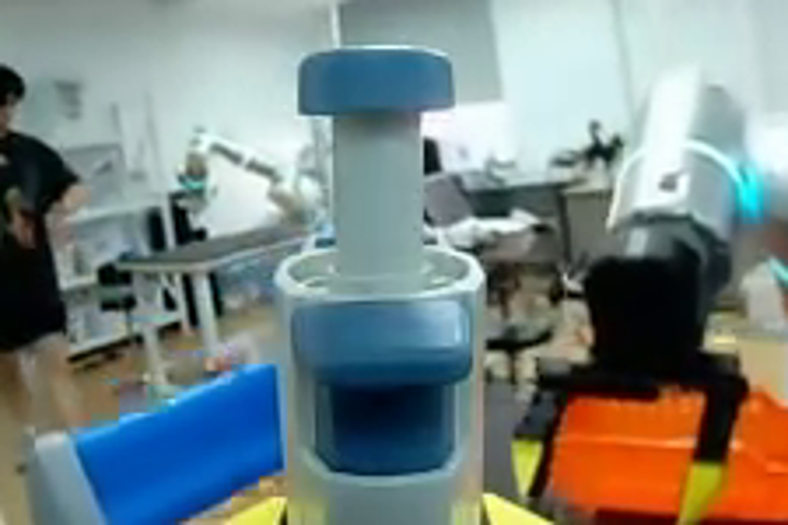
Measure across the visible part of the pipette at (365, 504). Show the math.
Real span ≈ 2.6 cm
Edge pixels: (285, 504), (481, 504)
Span in pixels = 481 - 285 = 196 px
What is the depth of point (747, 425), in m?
0.733
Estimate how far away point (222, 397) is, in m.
0.439
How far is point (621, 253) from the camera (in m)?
0.424
